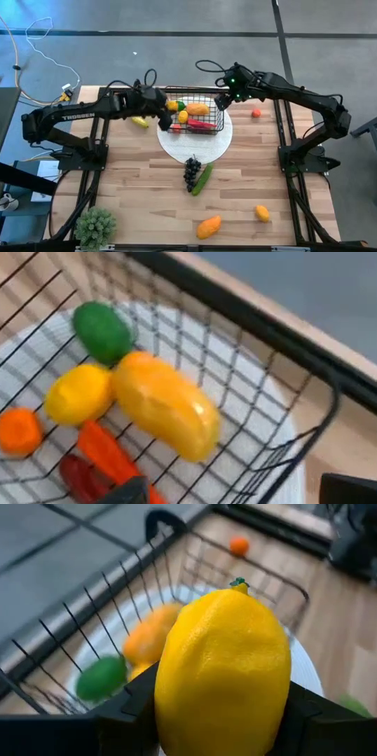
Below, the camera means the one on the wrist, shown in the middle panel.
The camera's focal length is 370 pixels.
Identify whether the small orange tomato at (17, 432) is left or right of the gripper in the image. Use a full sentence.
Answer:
The small orange tomato at (17, 432) is positioned to the gripper's left.
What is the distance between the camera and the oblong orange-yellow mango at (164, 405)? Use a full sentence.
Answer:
The estimated depth of the oblong orange-yellow mango at (164, 405) from the camera is 30.5 centimeters.
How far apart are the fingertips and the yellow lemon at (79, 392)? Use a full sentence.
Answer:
From the end effector fingertips to the yellow lemon at (79, 392) it is 25.1 centimeters.
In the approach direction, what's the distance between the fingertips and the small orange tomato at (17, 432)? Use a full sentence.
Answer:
The remaining forward travel before the fingers are even with the small orange tomato at (17, 432) is 21.5 centimeters.
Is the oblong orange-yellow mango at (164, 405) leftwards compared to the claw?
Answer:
yes
